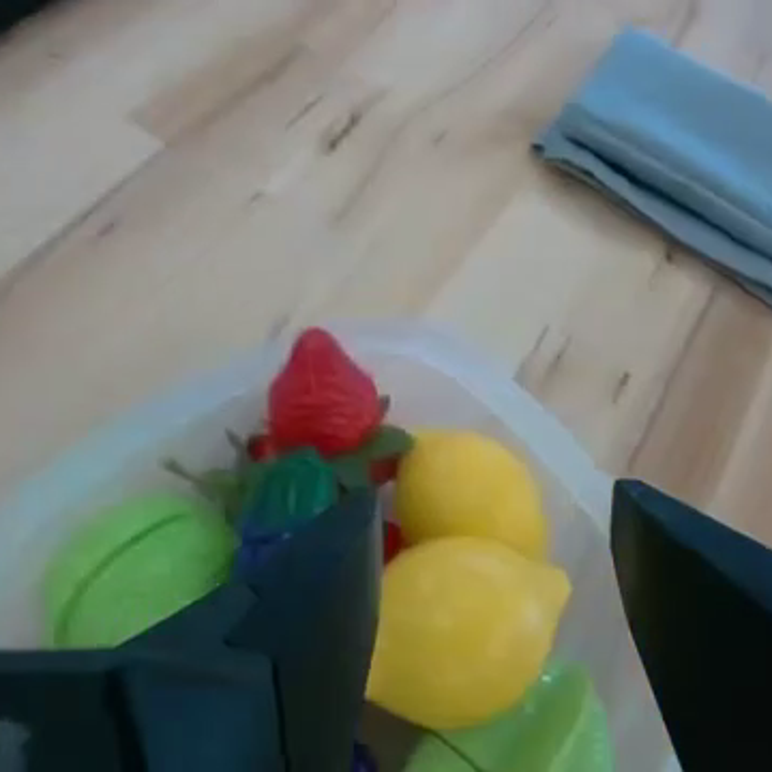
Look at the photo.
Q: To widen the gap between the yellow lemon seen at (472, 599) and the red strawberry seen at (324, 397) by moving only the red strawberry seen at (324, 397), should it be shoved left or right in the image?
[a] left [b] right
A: [a] left
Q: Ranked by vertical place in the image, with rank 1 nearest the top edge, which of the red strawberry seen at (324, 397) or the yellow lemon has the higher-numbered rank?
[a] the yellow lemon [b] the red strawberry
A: [a] the yellow lemon
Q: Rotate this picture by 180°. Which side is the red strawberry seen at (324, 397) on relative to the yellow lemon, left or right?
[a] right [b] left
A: [a] right
